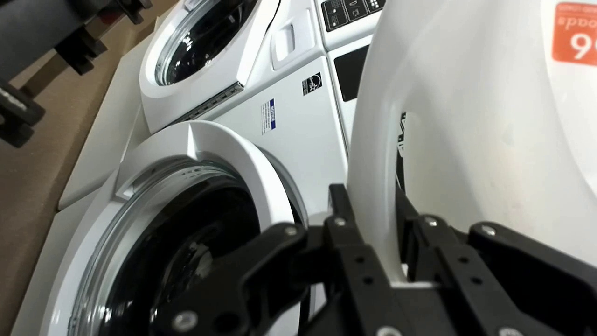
Q1. Can you tell if the washing machine at (301, 133) is closer to the camera than pixel (406, 287)? Format: JSON
A1. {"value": false}

Q2. Is pixel (0, 108) or pixel (375, 138) the nearer one? Format: JSON
A2. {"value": "pixel (375, 138)"}

Q3. Is the distance from the camera to pixel (308, 82) smaller than the distance from the camera to pixel (241, 19)? Format: JSON
A3. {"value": true}

Q4. Checking: how far is pixel (342, 67) from my camera right now? I need it in inches. Format: JSON
A4. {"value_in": 22.1}

Q5. depth from camera for pixel (140, 45)
I need it in inches. Format: JSON
A5. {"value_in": 48.1}

